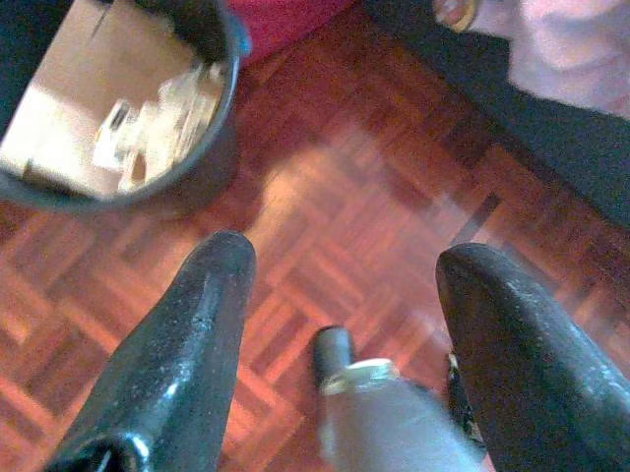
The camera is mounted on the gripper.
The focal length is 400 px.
Find how much deeper pixel 393,150 is than the black bin at pixel 187,137 in this image. No need to be exact. It's 19 centimeters farther away.
Give me the range from the camera to pixel 446,218. No need to be exact. About 68 centimeters.
What's the camera depth reading for the parquet floor at pixel 395,166? No need to be exact. About 68 centimeters.
The parquet floor at pixel 395,166 and the black bin at pixel 187,137: distance? No need to be exact. It's about 35 centimeters.
